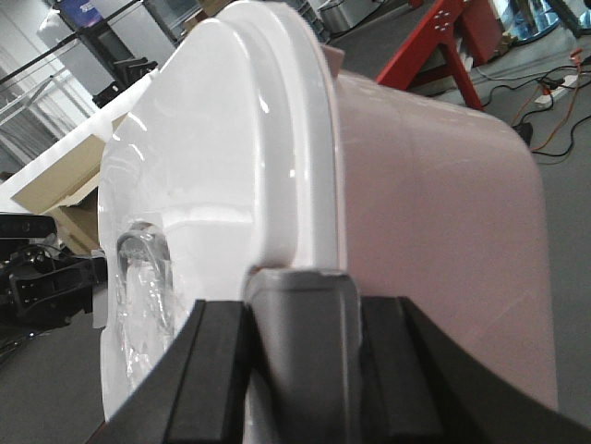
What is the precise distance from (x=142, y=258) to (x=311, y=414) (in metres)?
0.16

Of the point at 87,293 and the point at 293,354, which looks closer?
the point at 293,354

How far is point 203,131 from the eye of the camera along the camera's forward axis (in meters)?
0.14

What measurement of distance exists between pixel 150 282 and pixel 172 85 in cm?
9.5

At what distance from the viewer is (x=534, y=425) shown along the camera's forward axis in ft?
0.21

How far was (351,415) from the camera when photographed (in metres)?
0.09

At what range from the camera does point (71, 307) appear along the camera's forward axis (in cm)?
36.5

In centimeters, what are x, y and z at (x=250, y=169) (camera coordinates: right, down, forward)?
(-0.9, -0.9, 10.8)

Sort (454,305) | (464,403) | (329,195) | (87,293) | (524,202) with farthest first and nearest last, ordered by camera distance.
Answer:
(87,293)
(524,202)
(454,305)
(329,195)
(464,403)

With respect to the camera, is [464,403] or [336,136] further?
[336,136]

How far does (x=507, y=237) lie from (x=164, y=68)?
0.17 m

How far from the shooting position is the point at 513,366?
0.633 feet

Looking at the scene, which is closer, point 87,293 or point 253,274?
point 253,274

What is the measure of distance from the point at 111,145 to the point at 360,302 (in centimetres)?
24.5

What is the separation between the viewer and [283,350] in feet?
0.31

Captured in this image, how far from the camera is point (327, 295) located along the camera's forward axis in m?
0.09

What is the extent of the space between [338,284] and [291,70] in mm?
52

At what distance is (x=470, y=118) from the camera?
188 mm

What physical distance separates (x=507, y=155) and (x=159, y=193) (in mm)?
151

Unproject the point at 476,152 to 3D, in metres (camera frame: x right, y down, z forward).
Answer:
(0.068, -0.021, 0.168)

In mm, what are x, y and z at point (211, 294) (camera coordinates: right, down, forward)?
(-25, 27, 144)

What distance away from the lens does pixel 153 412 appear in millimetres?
73

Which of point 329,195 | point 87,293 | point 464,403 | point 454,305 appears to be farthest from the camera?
point 87,293
